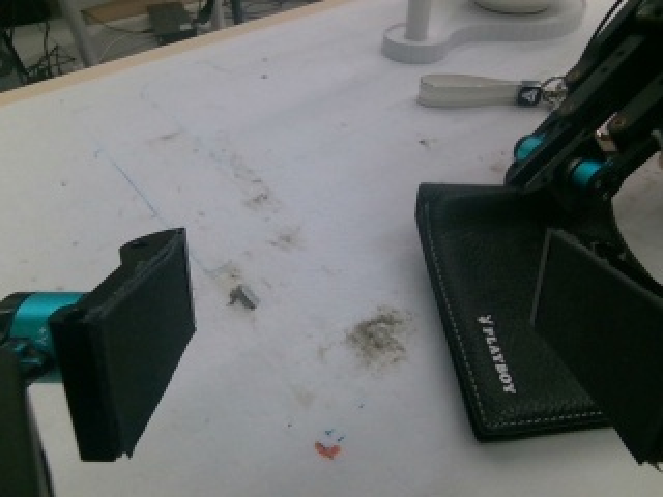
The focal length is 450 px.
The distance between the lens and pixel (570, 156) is 20.6 centimetres.
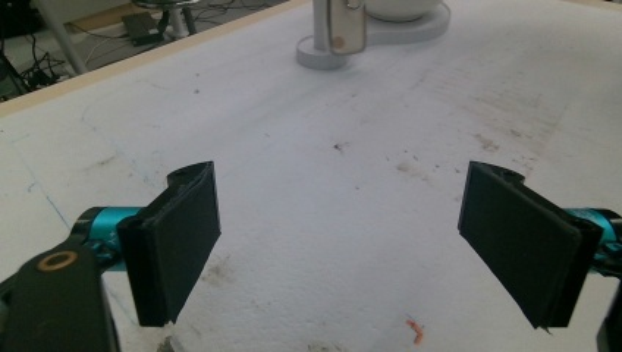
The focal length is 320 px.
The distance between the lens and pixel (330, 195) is 21.4 centimetres.
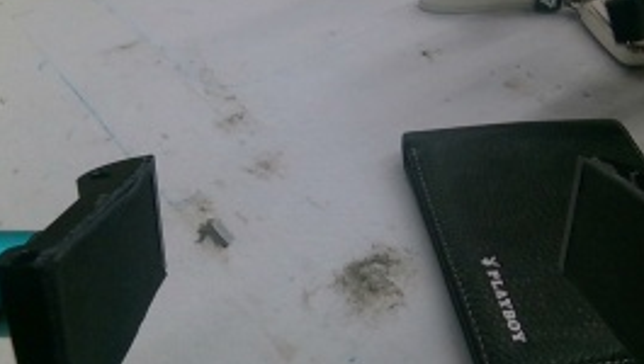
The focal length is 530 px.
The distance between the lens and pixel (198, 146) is 25.2 centimetres.
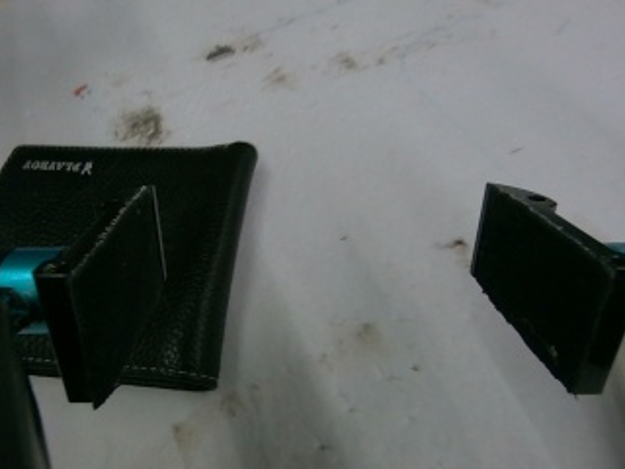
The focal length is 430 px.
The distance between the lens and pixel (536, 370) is 13.9 centimetres.
